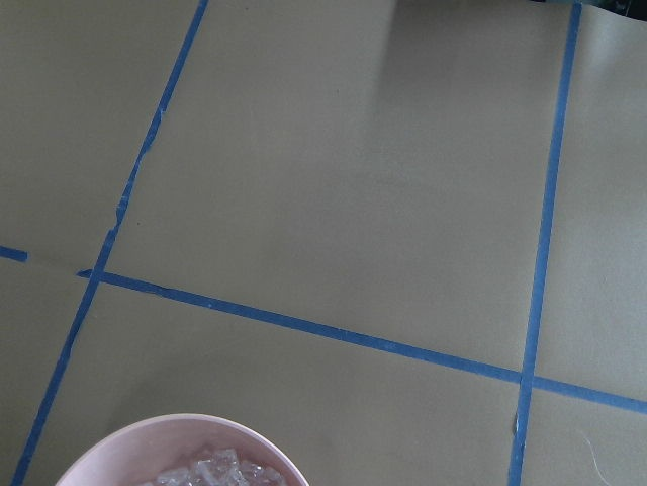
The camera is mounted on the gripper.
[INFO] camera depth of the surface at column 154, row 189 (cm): 46.1
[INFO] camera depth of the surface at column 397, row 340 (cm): 41.6
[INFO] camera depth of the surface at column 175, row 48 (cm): 50.5
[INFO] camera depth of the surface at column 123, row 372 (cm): 41.5
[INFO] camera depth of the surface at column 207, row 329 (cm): 42.3
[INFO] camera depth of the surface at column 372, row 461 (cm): 39.0
